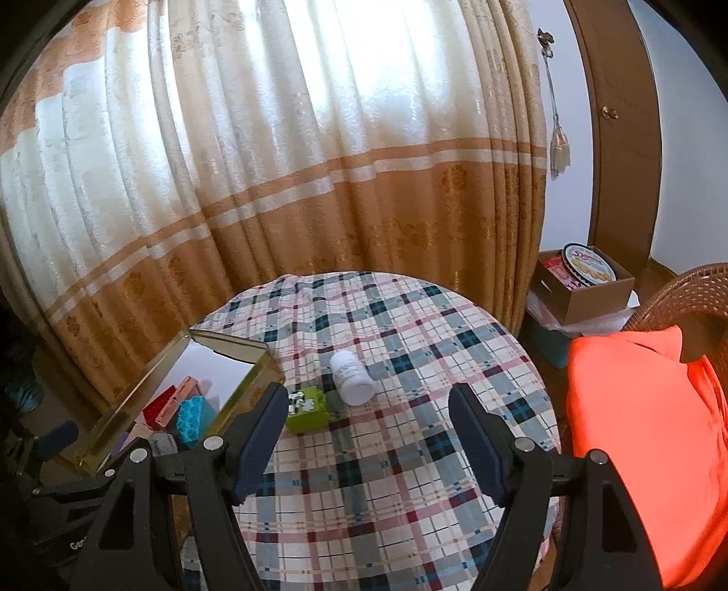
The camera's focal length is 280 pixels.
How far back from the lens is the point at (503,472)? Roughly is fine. 6 centimeters
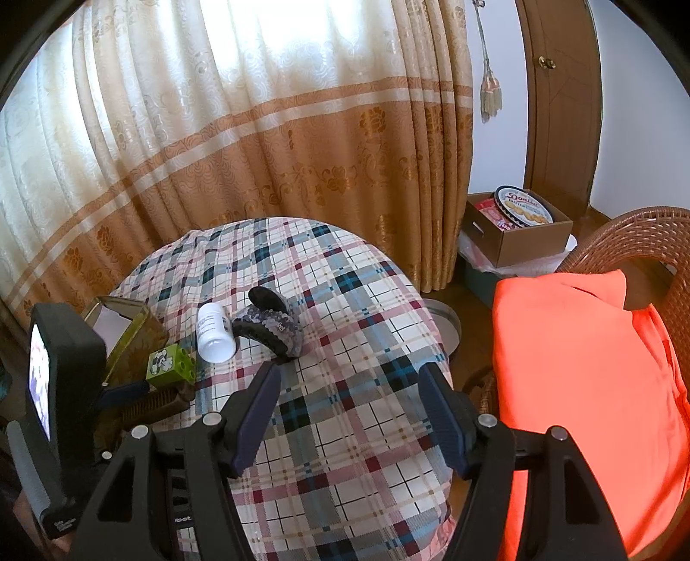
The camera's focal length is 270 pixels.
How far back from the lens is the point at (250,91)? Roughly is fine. 41 centimeters
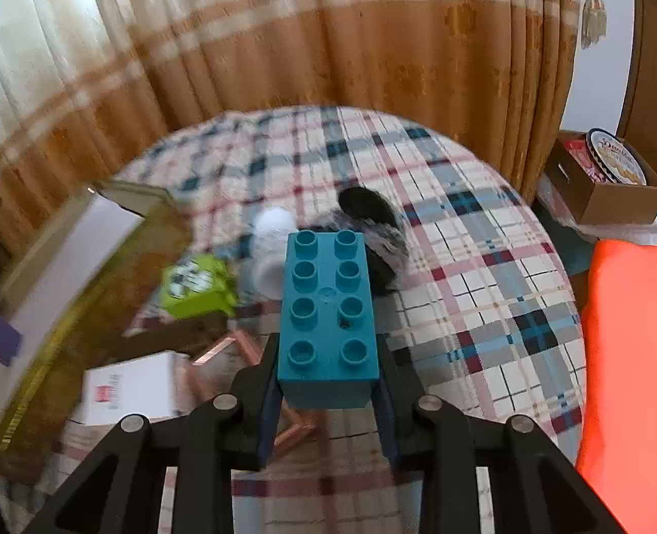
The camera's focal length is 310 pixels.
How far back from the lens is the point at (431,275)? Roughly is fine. 18 centimeters
